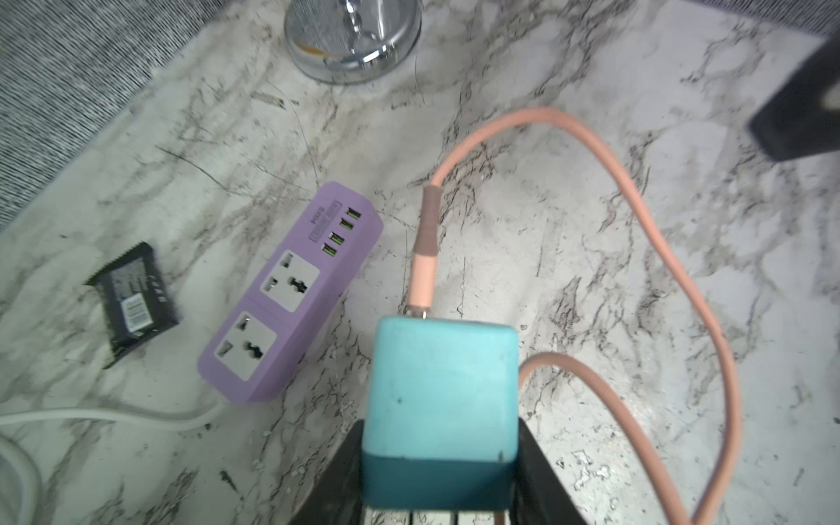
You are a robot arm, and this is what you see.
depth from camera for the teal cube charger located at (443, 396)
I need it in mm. 74 millimetres
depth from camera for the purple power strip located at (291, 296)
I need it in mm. 202 millimetres
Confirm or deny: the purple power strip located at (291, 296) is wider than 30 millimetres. Yep
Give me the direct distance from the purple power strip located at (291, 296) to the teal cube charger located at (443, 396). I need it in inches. 6.4 inches
